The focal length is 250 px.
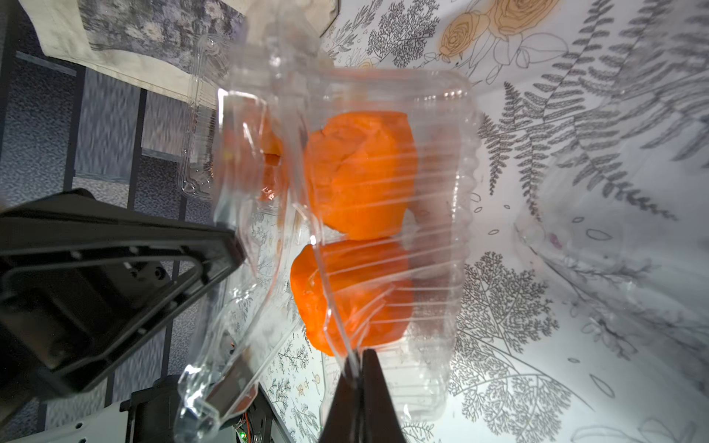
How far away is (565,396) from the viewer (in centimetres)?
11.4

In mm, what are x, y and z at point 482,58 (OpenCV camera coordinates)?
(80, -98, 159)

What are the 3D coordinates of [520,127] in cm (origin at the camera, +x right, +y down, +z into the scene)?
(9.1, -5.0, 13.8)

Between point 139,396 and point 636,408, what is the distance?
0.469m

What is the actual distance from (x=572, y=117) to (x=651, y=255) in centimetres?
6.5

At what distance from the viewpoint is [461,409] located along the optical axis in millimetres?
149

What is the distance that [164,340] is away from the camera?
0.578 meters

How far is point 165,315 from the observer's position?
4.45 inches

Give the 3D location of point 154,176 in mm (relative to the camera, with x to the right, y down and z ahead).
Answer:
(-455, -98, 557)

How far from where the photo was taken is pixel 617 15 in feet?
0.369

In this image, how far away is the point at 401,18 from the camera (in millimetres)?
218

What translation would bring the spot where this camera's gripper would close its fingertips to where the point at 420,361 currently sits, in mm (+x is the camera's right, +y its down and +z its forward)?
(42, 37, 73)

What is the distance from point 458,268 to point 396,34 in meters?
0.196

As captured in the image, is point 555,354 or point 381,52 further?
point 381,52

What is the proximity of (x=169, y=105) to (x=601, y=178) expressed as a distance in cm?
74.7

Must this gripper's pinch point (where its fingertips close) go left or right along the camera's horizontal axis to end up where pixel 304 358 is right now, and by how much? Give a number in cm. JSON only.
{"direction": "left", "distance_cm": 6.1}

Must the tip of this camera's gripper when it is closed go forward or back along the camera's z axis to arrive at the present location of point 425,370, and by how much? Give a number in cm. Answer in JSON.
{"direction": "forward", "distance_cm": 7.1}

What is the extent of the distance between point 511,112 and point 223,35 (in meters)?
0.390

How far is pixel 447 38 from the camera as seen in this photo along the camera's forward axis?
0.589 feet

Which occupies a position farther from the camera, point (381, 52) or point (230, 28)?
point (230, 28)

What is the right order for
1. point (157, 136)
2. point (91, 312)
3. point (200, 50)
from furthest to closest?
point (157, 136) → point (200, 50) → point (91, 312)

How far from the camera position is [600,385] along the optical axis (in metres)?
0.106

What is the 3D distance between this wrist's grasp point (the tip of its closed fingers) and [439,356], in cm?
8.9

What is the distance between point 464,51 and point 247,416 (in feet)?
1.607

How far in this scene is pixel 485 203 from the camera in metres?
0.149

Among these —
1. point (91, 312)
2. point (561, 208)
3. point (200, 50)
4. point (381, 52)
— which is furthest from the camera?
point (200, 50)
